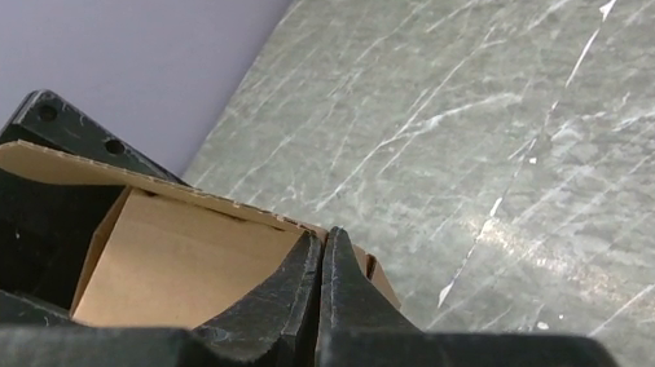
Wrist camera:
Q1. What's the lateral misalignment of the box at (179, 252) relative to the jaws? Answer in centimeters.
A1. That's 5.7 cm to the left.

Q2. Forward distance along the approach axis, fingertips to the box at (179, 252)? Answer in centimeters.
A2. 2.1 cm from the fingertips.

